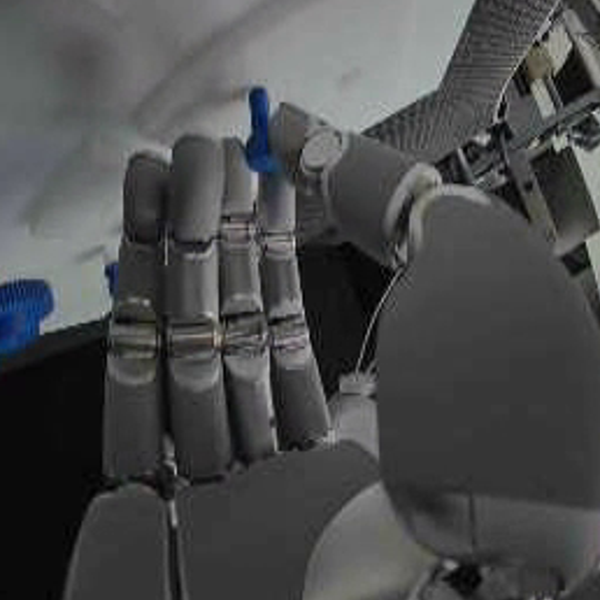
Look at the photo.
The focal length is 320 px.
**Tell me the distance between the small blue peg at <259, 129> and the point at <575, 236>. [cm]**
135.4 centimetres.

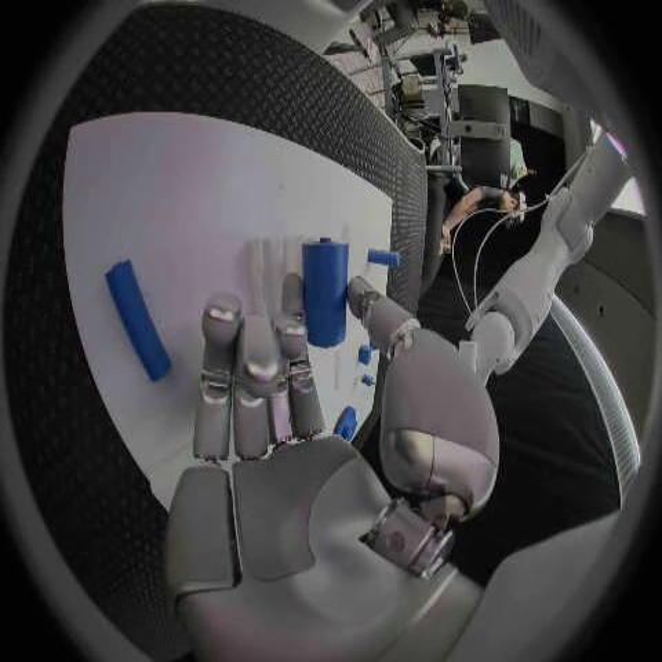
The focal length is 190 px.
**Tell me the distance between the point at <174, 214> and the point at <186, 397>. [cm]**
8.9 centimetres.

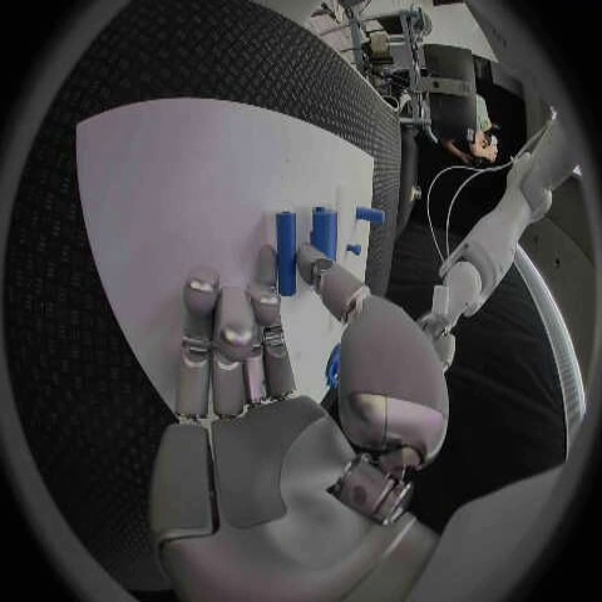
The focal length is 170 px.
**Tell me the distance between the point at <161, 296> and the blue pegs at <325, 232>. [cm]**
12.7 centimetres.

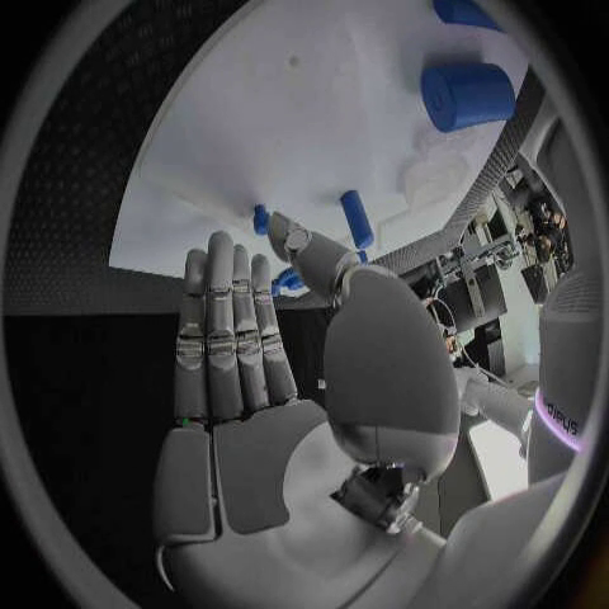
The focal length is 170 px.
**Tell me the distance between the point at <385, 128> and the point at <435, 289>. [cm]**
129.5 centimetres.

